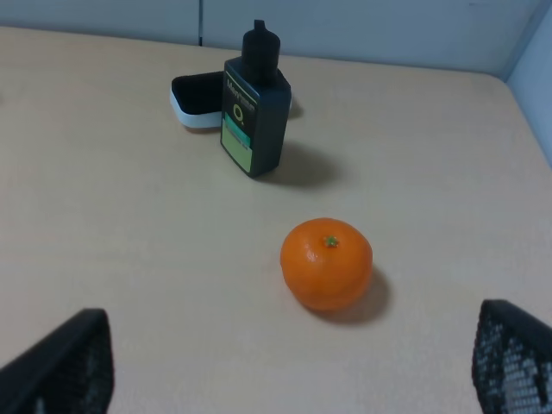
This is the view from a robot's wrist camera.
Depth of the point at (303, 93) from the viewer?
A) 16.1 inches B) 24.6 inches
B) 24.6 inches
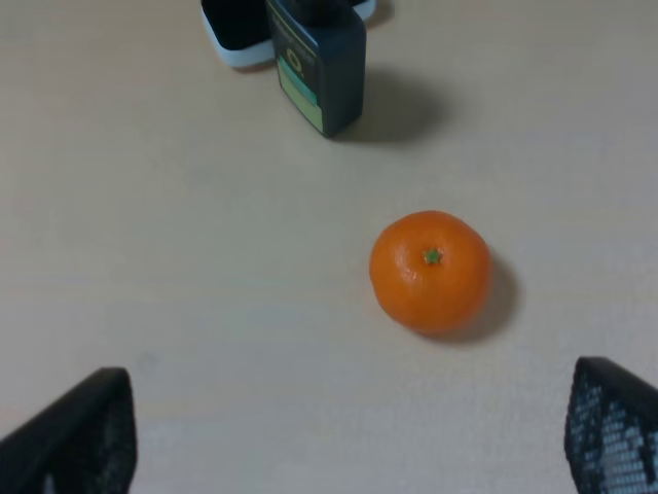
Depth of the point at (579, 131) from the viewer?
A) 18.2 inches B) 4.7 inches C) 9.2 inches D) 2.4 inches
A) 18.2 inches
